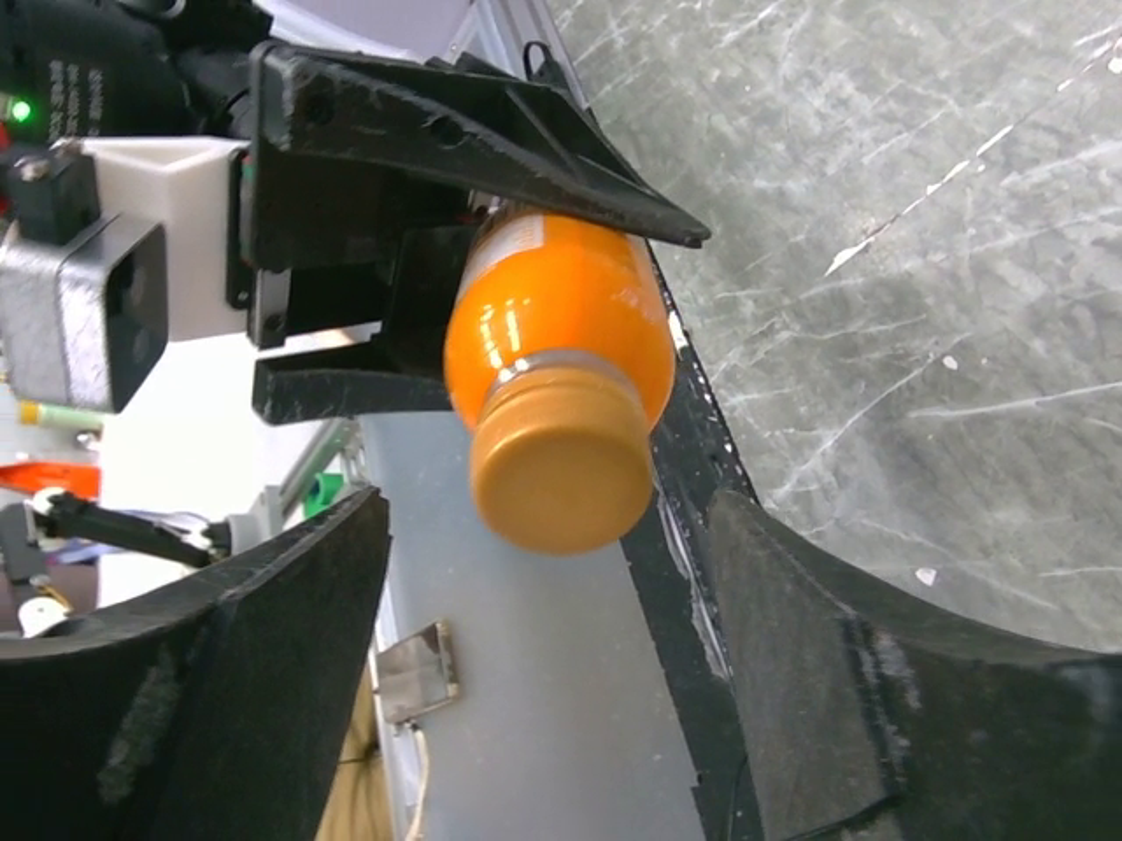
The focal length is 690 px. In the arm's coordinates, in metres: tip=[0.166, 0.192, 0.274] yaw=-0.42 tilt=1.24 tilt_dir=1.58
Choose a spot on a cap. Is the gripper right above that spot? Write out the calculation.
Cap: at (561, 470)
Where the gripper would land: (549, 502)
Error right in the picture ≈ 0.008 m
Error up in the picture ≈ 0.006 m
Picture right, in the arm's axes = (cos(yaw), sin(yaw)) = (cos(-0.42), sin(-0.42)) = (0.913, -0.408)
Picture up, in the arm's axes = (-sin(yaw), cos(yaw)) = (0.408, 0.913)
Move = error right × picture right + error up × picture up = 0.008 × (0.913, -0.408) + 0.006 × (0.408, 0.913) = (0.010, 0.002) m
Goal = tip + move = (0.166, 0.192) + (0.010, 0.002) = (0.176, 0.194) m
Distance to move = √(0.010² + 0.002²) = 0.010 m
Lined up (within 0.02 m)? 0.010 < 0.02, so yes
